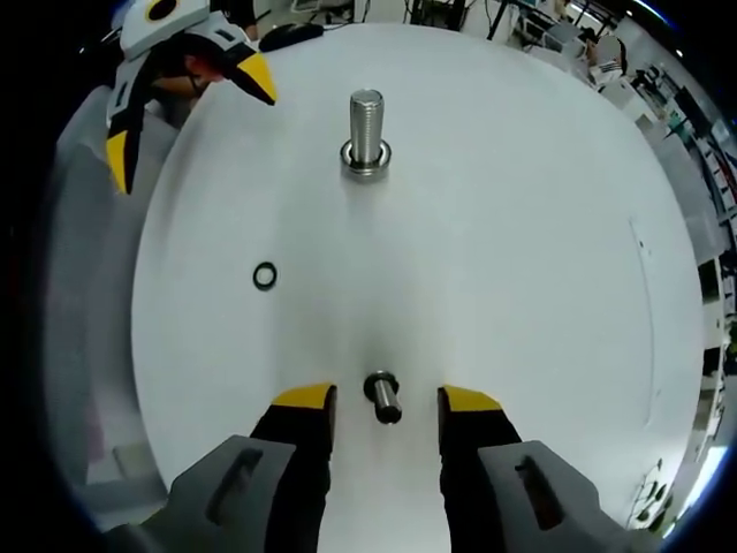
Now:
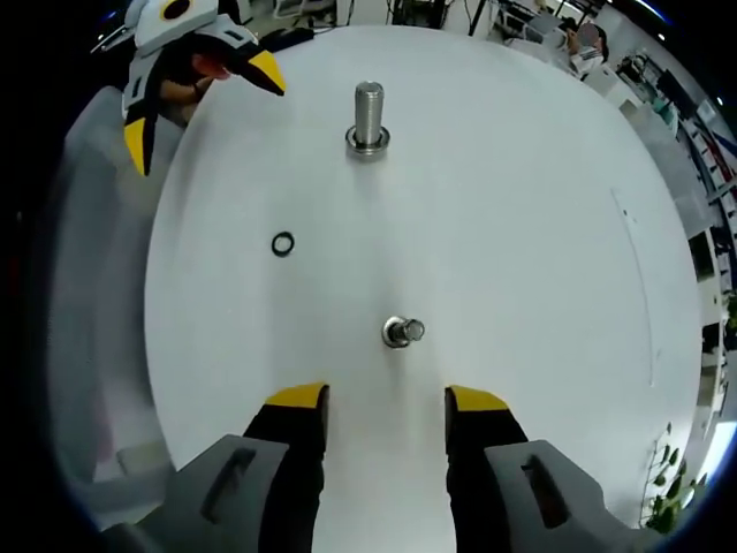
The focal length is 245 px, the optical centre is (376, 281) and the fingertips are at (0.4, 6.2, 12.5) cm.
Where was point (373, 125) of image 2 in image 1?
[371, 140]
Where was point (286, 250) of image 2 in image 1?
[268, 283]
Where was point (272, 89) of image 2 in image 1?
[262, 97]
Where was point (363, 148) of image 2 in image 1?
[360, 167]
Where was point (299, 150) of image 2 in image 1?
[291, 165]
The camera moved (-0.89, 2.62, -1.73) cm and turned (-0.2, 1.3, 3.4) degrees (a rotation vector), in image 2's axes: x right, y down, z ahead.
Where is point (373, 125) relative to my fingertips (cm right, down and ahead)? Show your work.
Same point in image 1: (371, 140)
Lens distortion: too large to triangulate
Estimated depth ≈ 15.2 cm
Right of the camera ≈ -0.2 cm
Down from the camera ≈ -11.5 cm
Offset = (right, down, depth) − fingertips = (-0.2, -11.5, 15.2) − (0.4, 6.2, 12.5) = (-0.6, -17.7, 2.7) cm
Between the fingers? no
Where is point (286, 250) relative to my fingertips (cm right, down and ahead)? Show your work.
Same point in image 1: (268, 283)
Lens distortion: small
Corrected for the turn = (268, 283) rotated by (0.2, -1.3, -3.4) degrees = (262, 289)
Parallax in y = 289 − 250 = 39 px
Pixels from centre = 289 − 281 = 8 px
Depth = (focal length × move down − pixels from centre × move ahead) / parallax = (245 × 2.62 − 8 × (-1.73)) / 39 = (641.9 − (-13.84)) / 39 = 655.74 / 39 = 16.8 cm
Right of the camera ≈ -6.6 cm
Down from the camera ≈ -2.3 cm
Offset = (right, down, depth) − fingertips = (-6.6, -2.3, 16.8) − (0.4, 6.2, 12.5) = (-7.0, -8.5, 4.3) cm
Between the fingers? no
